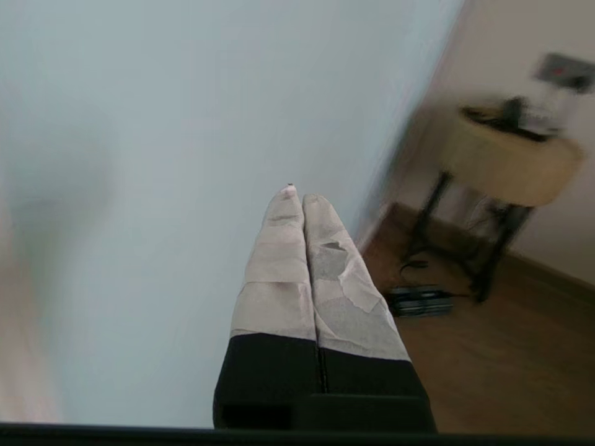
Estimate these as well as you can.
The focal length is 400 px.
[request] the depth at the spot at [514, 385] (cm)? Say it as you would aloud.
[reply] One hundred twenty-seven centimetres
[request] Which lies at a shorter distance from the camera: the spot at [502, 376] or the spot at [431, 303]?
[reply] The spot at [502, 376]
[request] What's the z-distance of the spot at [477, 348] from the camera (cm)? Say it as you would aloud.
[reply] One hundred thirty-eight centimetres
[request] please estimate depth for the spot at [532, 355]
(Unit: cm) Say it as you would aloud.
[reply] One hundred thirty-eight centimetres
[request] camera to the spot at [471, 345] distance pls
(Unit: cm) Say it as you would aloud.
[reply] One hundred forty centimetres
